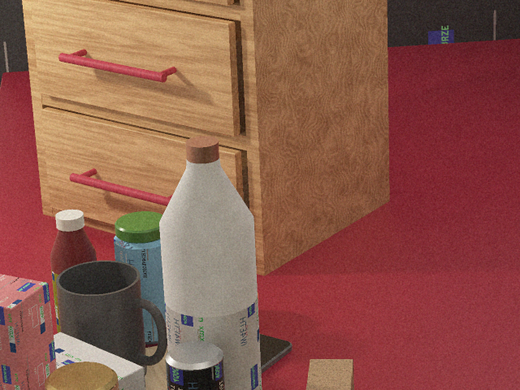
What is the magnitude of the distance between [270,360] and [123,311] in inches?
6.79

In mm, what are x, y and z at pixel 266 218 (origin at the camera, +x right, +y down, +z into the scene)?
(8, 28, 1935)

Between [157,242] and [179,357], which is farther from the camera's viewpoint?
[157,242]

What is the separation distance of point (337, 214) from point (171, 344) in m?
0.558

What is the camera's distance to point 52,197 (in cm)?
212.3

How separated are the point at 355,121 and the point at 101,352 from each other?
0.563 m

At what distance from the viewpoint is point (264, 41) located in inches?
73.26

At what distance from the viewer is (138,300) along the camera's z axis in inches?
66.24

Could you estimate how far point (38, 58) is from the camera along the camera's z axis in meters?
2.053

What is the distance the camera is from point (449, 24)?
2.787m

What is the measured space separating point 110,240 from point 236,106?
0.960 feet

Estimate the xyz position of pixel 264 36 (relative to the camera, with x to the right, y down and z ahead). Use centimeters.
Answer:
(0.5, -18.0, 185.9)

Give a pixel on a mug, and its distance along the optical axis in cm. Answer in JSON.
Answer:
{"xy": [109, 312], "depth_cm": 167.1}

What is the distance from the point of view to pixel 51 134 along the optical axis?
2.084 metres

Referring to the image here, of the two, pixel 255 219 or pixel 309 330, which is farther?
pixel 255 219

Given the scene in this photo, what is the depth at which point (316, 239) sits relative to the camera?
203.1cm

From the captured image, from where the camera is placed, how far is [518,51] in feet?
8.987

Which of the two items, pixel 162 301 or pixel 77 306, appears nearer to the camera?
pixel 77 306
